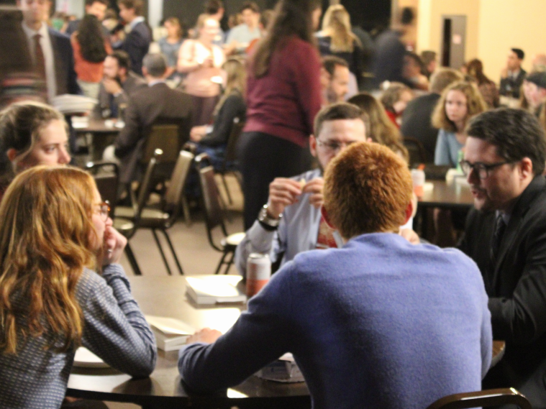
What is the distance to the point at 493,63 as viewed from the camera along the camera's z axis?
27067 millimetres

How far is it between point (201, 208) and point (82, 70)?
244 centimetres

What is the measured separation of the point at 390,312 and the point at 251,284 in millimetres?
1778

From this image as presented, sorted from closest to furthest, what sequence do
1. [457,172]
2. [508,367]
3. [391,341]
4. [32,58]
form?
[391,341], [508,367], [32,58], [457,172]

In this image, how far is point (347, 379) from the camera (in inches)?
109

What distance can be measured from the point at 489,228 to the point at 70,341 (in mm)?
2488

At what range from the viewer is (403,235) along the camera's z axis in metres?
4.22

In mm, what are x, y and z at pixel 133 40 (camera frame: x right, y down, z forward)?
(-1769, -2079, 18590)

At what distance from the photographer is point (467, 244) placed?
5521 mm

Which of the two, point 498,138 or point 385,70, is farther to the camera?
point 385,70

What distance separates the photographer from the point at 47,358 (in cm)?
322

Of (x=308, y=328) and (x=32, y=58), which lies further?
(x=32, y=58)

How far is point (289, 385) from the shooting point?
133 inches

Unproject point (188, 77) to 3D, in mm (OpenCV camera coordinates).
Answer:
(-881, -1332, 15344)

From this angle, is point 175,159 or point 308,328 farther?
point 175,159

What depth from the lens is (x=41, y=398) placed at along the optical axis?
3232 millimetres

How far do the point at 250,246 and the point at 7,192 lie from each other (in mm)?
1866

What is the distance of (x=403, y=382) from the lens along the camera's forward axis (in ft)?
8.93

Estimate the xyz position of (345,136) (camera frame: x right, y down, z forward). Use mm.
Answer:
(278, -262, 5618)

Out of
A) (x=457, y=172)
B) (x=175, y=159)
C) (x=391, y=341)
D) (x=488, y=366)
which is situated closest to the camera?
(x=391, y=341)

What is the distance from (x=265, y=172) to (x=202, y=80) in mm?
6404

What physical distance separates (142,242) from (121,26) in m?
9.47

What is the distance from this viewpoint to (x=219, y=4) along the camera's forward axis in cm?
1828
